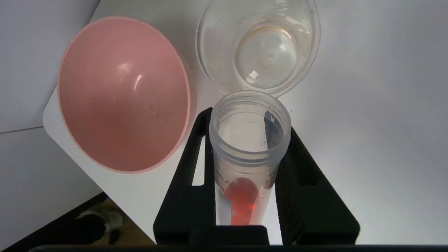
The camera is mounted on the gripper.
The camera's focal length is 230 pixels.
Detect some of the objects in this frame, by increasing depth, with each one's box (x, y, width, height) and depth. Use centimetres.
1. clear plastic cup: [196, 0, 124, 97]; 24.1 cm
2. pink bowl: [57, 17, 139, 156]; 28.4 cm

